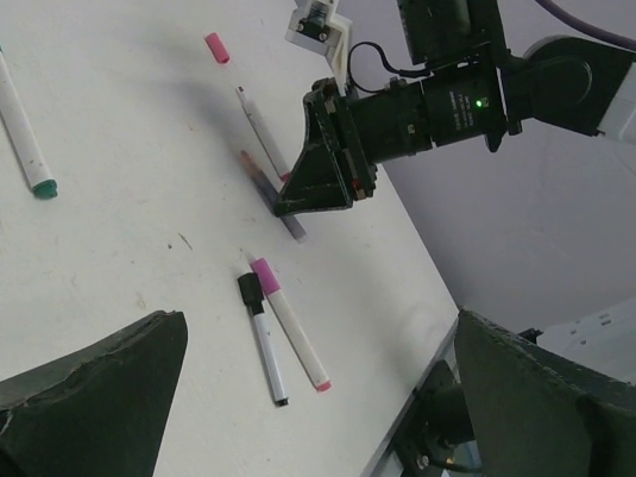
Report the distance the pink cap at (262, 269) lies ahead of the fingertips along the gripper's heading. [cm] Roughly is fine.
16 cm
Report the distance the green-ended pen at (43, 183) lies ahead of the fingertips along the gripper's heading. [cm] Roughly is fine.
12 cm
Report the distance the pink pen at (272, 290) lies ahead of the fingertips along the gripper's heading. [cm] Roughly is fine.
15 cm
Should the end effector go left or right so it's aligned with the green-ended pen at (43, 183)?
left
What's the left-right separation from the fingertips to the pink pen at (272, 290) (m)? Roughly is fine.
0.04 m to the left
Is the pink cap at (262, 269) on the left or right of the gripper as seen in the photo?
left
